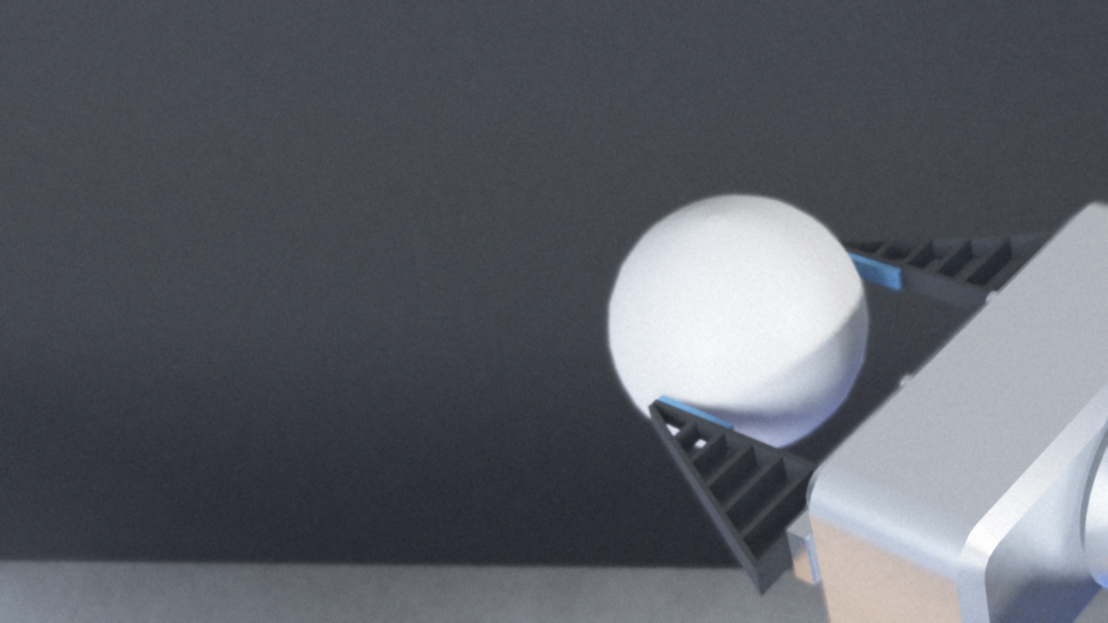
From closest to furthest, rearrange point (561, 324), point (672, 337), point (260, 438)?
1. point (672, 337)
2. point (561, 324)
3. point (260, 438)

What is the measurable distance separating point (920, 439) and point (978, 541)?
0.099ft

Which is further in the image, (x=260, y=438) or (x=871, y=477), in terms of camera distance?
(x=260, y=438)

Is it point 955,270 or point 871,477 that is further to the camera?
point 955,270

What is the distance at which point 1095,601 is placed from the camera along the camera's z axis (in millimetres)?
1368

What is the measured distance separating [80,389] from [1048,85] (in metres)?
0.612

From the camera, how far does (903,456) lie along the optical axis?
0.356 metres

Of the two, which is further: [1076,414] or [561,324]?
[561,324]

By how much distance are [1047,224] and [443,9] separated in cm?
34.8

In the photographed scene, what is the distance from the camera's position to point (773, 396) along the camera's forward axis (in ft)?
1.376

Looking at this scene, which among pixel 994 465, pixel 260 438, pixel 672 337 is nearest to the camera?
pixel 994 465

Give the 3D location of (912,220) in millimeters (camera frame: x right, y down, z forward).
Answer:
(183, -47, 878)

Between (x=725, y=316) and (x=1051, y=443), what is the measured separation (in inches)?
3.62

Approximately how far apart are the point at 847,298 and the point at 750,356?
3.1 centimetres

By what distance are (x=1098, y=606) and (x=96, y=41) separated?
951mm

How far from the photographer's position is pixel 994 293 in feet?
1.304

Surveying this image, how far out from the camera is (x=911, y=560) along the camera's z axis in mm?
344

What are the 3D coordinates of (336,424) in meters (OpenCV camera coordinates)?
(-0.141, 0.073, 1.114)

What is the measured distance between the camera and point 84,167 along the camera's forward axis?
0.835 metres

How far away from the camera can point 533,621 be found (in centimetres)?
134.9

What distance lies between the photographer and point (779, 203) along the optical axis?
1.440ft

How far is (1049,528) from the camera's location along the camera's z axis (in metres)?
0.351

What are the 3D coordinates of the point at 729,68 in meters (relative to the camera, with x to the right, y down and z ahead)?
(0.077, -0.107, 0.760)
